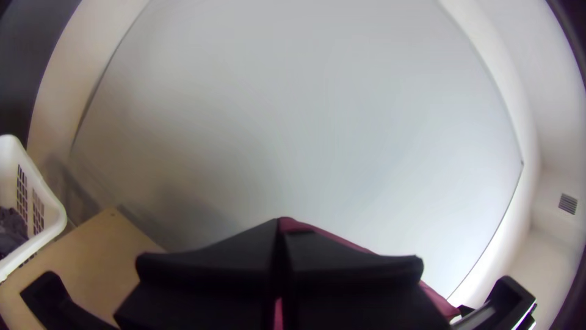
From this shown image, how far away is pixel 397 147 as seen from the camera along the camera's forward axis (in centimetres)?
45.6

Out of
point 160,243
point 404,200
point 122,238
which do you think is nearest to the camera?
point 122,238

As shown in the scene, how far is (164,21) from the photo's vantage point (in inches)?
16.57

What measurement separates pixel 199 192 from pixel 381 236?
50.1 cm

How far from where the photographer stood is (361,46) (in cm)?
41.4

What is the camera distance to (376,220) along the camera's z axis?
49.9 centimetres

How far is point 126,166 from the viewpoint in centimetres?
52.8

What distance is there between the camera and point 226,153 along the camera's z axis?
48.7 centimetres

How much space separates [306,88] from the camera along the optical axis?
443 millimetres

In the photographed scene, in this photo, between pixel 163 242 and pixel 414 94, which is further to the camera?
pixel 163 242

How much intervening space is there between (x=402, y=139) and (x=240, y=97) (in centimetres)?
40.2

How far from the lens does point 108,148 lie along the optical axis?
52.0 centimetres

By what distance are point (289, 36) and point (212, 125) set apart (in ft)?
0.905

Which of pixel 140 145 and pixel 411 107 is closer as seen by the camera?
pixel 411 107

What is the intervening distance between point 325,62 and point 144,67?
47.8 cm

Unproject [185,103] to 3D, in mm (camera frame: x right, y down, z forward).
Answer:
(-224, -160, 462)

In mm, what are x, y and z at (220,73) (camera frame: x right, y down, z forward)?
(-134, -224, 445)

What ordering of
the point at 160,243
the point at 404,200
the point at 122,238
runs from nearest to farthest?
the point at 122,238 < the point at 404,200 < the point at 160,243

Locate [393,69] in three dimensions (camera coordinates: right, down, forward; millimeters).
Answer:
(284, -244, 420)

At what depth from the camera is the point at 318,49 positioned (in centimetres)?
42.2

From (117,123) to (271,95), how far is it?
1.567ft

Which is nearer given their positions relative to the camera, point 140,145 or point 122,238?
point 122,238

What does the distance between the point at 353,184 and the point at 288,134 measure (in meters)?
0.196
